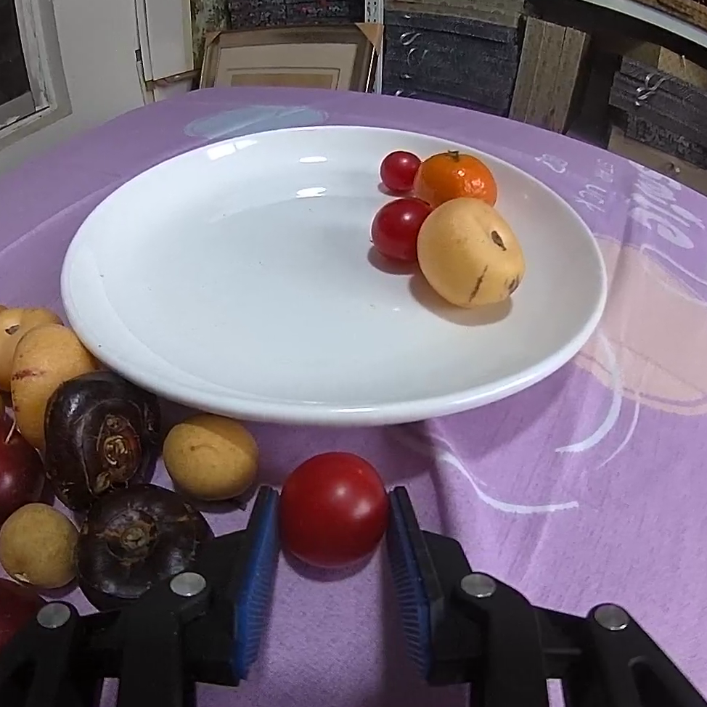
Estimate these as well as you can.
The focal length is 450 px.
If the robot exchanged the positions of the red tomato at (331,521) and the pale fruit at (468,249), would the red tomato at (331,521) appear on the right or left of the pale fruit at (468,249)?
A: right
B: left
A
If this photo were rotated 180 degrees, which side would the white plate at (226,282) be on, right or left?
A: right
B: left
A
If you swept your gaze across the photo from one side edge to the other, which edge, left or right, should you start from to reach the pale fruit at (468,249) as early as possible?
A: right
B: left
A
